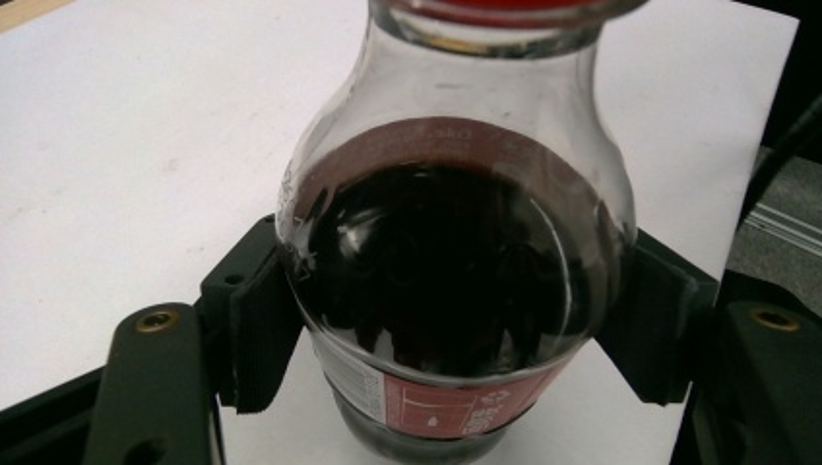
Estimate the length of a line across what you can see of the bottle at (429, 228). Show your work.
Real size ≈ 7.2 cm
Edges: (276, 225), (634, 234)
Apparent size = √((634 − 276)² + (234 − 225)²) = 358 px
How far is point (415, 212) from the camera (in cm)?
6.9
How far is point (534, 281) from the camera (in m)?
0.070
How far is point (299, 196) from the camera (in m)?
0.078
